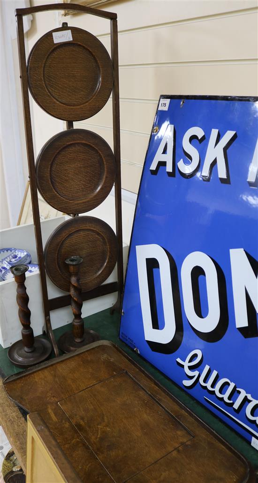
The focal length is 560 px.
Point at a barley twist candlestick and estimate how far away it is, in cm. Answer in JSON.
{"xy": [28, 342], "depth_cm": 155.3}
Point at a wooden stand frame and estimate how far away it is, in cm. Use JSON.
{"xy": [32, 170], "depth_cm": 145.1}
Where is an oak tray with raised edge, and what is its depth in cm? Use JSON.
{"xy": [69, 73], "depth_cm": 144.0}
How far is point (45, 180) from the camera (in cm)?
147.0
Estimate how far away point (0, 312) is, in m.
1.550
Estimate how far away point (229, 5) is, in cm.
142.7
